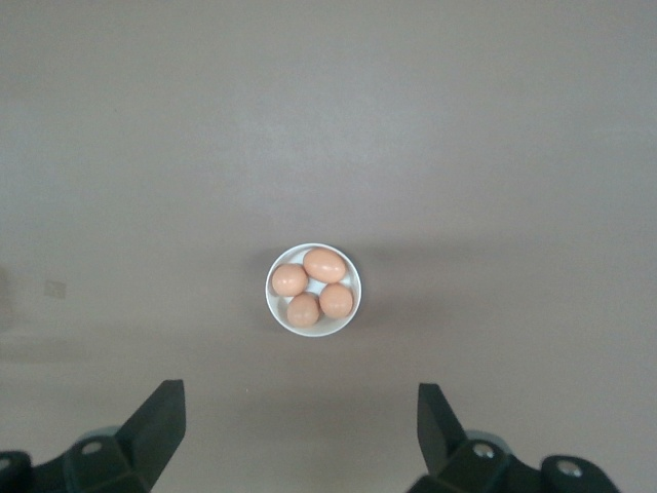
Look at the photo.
- depth from camera for the spot at pixel (x=195, y=49)
Use centimetres.
- The depth is 50.2 centimetres.
- Could you estimate how far the spot at pixel (x=333, y=260) is from the camera, in centimetres?
- That's 49.3 centimetres.
- Report the point-to-point distance between the spot at pixel (x=382, y=190) and the spot at pixel (x=504, y=172). Use centimetres.
- My estimate is 16.0 centimetres.
- Taking depth into account, what's the distance between the spot at pixel (x=195, y=49) and the spot at pixel (x=331, y=315), in centimetres?
- It's about 37.9 centimetres.
